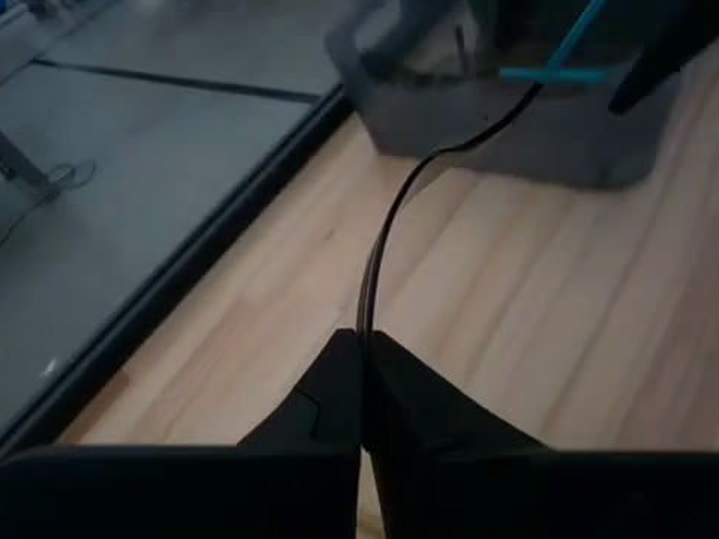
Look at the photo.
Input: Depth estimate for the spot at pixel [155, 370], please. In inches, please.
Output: About 11.1 in.
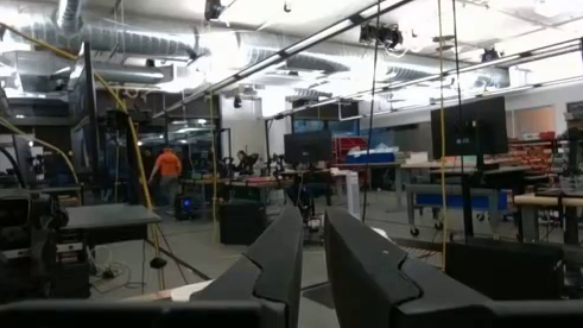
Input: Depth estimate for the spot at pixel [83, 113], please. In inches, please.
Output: About 45.5 in.
